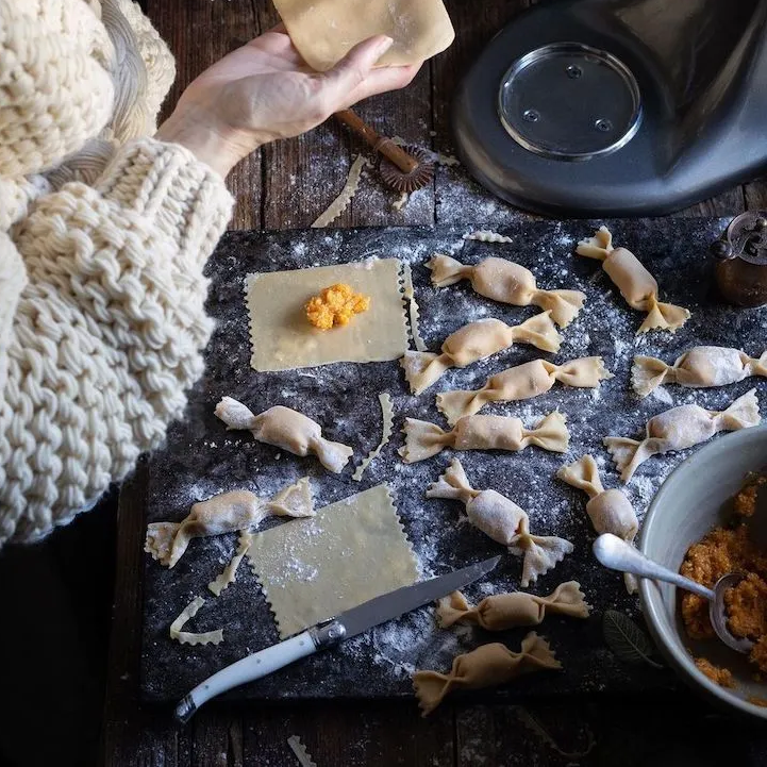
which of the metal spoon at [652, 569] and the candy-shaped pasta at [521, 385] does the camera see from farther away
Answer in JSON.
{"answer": "candy-shaped pasta"}
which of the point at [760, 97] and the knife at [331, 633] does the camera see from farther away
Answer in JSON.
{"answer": "point at [760, 97]"}
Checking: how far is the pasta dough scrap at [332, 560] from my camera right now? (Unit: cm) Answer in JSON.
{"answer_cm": 113.4}
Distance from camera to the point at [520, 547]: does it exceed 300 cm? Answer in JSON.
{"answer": false}
